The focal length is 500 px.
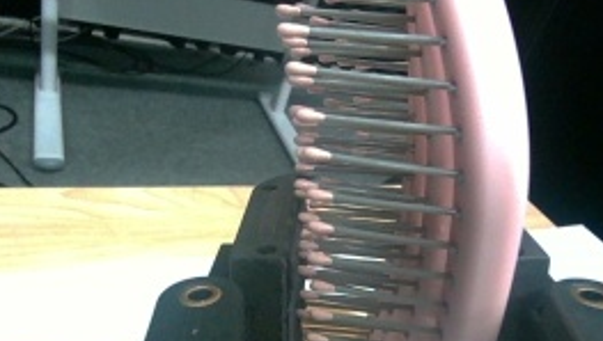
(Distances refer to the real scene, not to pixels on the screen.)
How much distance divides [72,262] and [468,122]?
11.34 inches

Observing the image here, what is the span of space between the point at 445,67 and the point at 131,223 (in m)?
0.307

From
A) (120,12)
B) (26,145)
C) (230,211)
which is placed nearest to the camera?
(230,211)

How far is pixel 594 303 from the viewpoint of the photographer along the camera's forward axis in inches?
2.78

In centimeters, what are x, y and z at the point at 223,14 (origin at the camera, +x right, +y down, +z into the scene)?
(-24.0, -48.3, 159.5)

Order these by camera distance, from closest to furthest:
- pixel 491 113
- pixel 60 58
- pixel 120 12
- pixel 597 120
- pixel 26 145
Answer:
1. pixel 491 113
2. pixel 597 120
3. pixel 26 145
4. pixel 120 12
5. pixel 60 58

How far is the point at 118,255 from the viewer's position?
314 millimetres

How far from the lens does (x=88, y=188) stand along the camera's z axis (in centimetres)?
36.0

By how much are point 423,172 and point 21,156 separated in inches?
55.68

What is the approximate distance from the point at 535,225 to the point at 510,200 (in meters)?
0.480

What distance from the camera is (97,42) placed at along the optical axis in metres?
1.917

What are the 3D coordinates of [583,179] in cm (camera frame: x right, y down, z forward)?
(67.6, 2.2, 116.2)

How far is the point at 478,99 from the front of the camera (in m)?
0.068

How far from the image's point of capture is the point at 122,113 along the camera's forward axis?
1.587 meters

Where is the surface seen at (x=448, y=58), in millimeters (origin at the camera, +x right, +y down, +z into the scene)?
(21, -16, 71)

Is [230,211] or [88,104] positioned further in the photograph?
[88,104]

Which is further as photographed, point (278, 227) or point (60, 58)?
point (60, 58)

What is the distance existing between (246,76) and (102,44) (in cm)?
54.8

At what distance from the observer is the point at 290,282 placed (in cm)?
8.2

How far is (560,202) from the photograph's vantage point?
1.213m

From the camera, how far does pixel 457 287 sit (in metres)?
0.071

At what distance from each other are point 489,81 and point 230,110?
1.764 m
